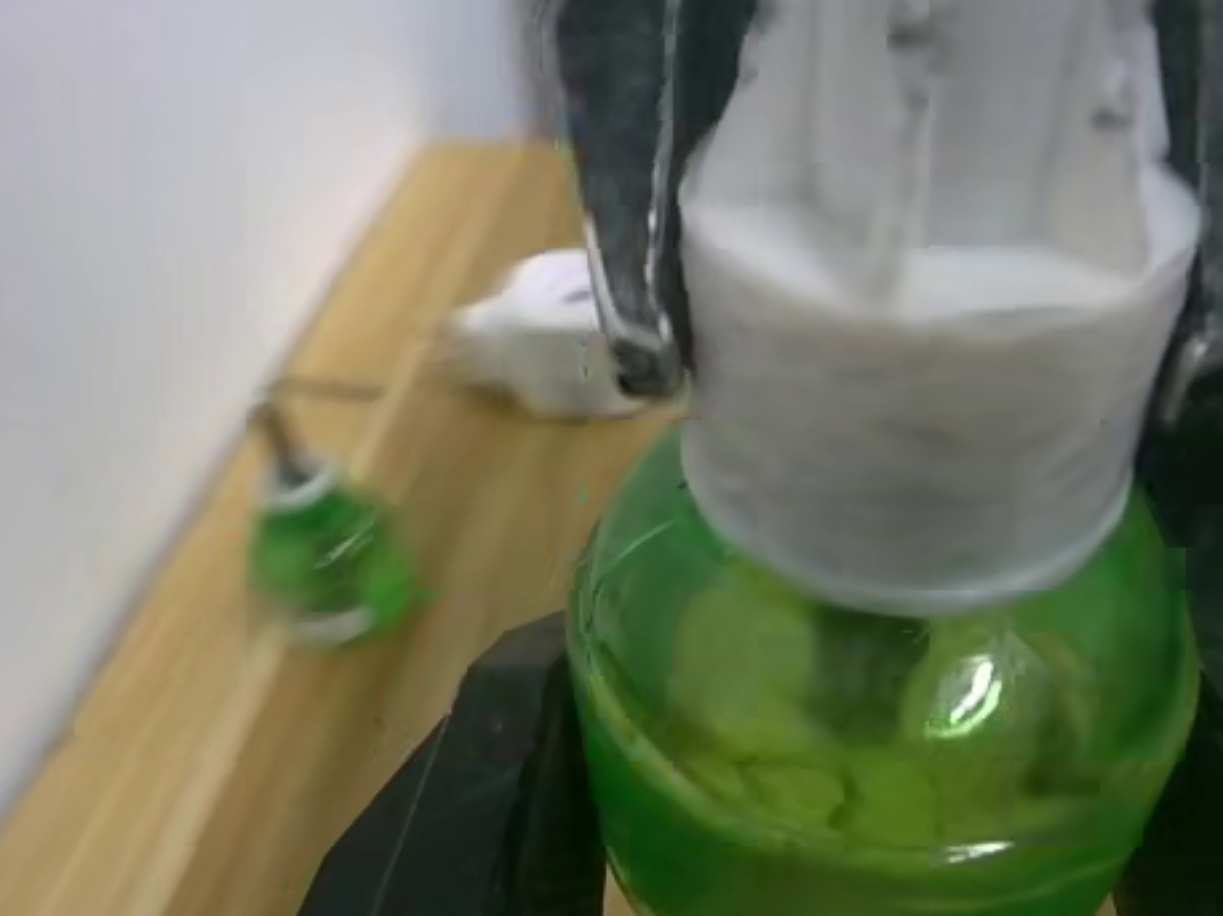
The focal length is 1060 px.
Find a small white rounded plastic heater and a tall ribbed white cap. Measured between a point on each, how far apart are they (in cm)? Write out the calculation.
Small white rounded plastic heater: at (538, 337), depth ≈ 34.4 cm
Tall ribbed white cap: at (933, 415), depth ≈ 5.1 cm
Gap across the image ≈ 10.1 cm
Depth gap = 34.4 − 5.1 = 29.3 cm
Total distance = √(gap across the image² + depth gap²) = √(10.1² + 29.3²) = 31.0 cm
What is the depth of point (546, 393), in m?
0.36
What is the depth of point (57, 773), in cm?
27.7
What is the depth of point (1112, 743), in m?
0.06
